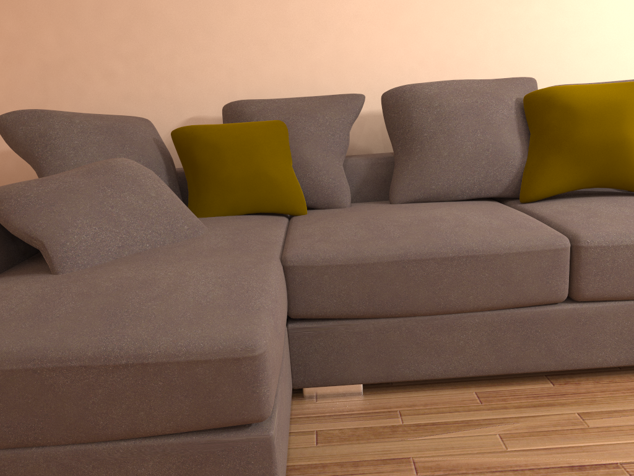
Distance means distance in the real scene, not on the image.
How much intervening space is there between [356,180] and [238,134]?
64 centimetres

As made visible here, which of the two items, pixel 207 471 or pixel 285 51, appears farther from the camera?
pixel 285 51

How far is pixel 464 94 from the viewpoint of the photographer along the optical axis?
2594mm

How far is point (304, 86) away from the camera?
10.3ft

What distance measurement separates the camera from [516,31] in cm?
307

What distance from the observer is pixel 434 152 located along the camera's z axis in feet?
8.32

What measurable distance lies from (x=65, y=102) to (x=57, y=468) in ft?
7.88

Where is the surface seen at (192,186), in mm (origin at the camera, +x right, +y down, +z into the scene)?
(-584, -239, 2570)

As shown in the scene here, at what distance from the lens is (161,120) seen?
10.4ft

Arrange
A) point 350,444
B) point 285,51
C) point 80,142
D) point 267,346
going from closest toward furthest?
point 267,346, point 350,444, point 80,142, point 285,51

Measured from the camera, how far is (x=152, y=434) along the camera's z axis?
51.4 inches

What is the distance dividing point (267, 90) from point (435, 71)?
959 mm

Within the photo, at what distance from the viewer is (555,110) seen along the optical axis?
2407 millimetres

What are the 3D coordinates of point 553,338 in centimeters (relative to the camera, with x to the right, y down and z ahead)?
(83, 35, 194)

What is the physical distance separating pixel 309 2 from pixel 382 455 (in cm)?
239

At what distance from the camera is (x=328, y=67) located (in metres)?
3.10

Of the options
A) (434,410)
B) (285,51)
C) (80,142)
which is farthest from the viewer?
(285,51)

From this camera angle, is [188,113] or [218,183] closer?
[218,183]

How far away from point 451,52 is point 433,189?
3.32ft

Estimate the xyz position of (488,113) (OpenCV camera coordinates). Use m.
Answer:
(0.79, -0.57, 2.53)

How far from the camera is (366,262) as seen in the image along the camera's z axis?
186 centimetres

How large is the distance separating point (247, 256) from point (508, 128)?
4.63ft

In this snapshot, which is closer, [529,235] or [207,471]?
[207,471]
